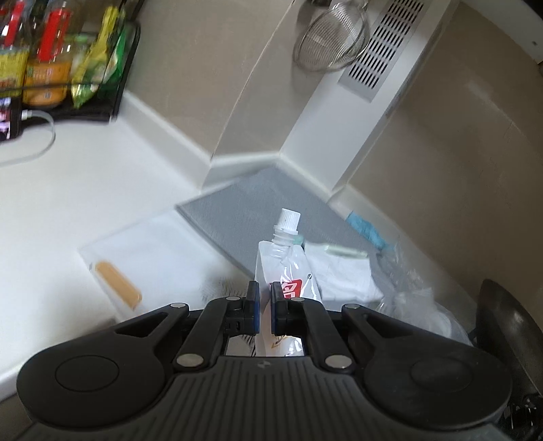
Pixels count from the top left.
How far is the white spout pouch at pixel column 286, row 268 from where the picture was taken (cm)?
16.7 cm
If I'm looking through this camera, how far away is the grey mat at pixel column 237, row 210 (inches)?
15.3 in
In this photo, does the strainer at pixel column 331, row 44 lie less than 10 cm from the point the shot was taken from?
No
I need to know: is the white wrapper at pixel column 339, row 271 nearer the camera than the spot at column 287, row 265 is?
No
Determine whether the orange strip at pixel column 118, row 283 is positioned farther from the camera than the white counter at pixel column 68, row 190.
No
